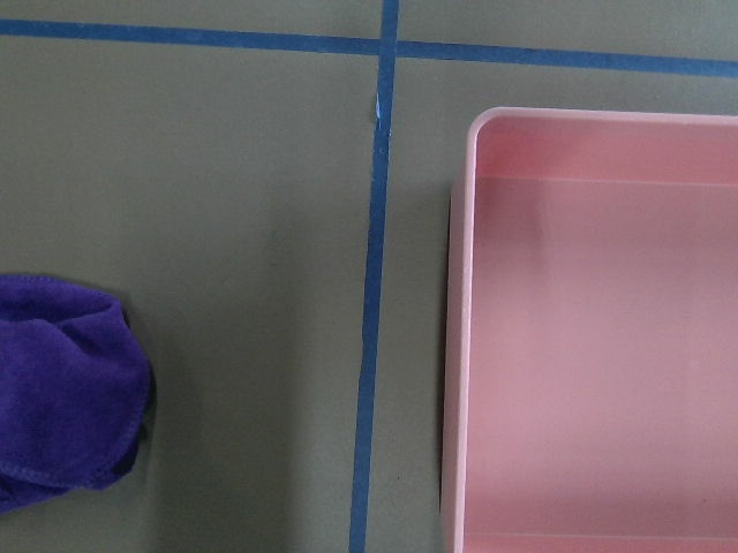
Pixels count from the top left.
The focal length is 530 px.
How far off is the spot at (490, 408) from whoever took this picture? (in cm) Approximately 32.6 cm
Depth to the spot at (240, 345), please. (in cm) Approximately 33.1 cm
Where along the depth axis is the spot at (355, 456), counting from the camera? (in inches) Approximately 13.0 in
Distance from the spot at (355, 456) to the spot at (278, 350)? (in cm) Approximately 8.1 cm
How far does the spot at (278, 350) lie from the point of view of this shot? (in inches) Approximately 13.0 in
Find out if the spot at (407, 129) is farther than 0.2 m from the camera Yes
